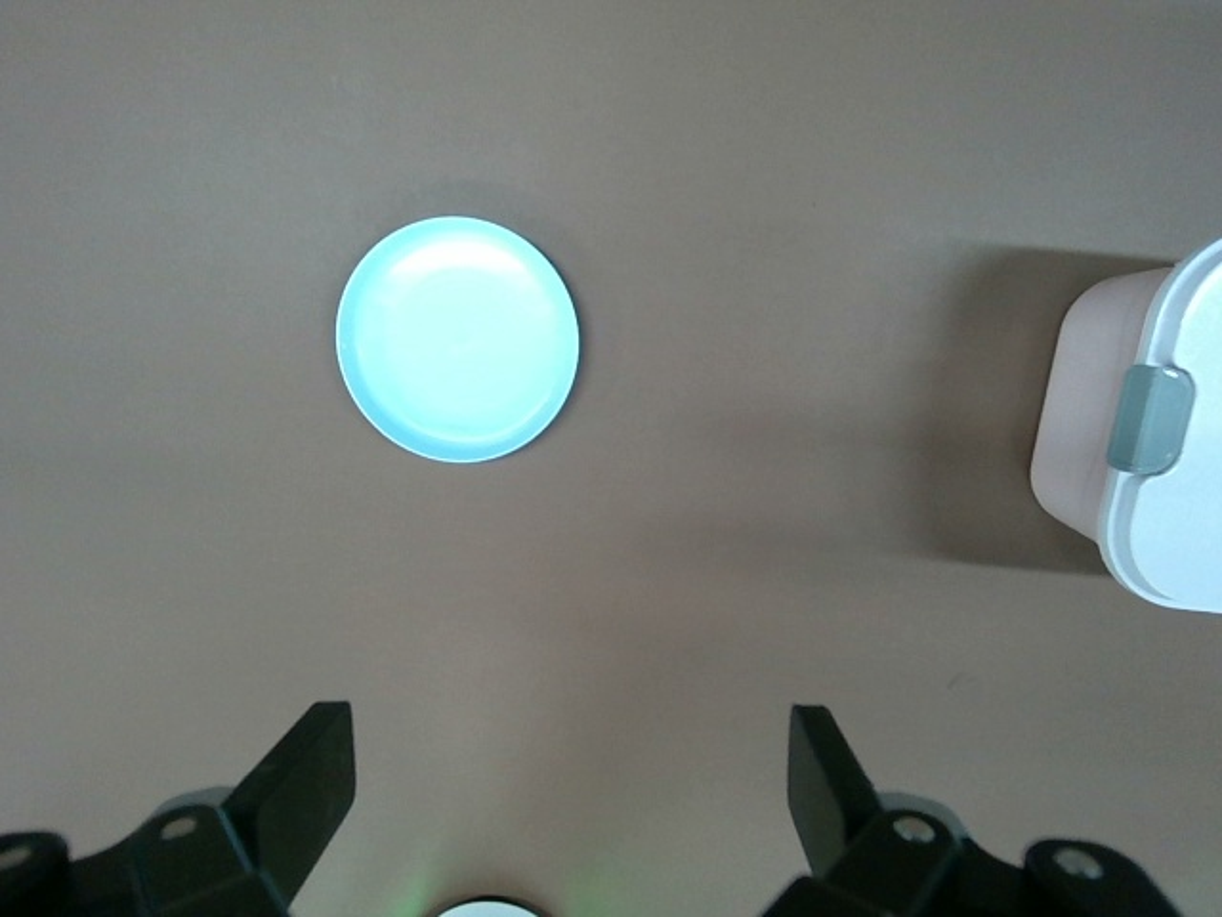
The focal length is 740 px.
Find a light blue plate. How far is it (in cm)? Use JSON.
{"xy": [455, 325], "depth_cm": 57.4}
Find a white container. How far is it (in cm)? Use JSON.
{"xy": [1127, 467], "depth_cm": 44.6}
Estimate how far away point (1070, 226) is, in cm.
56.5
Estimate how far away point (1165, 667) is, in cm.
64.2
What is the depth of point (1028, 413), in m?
0.595
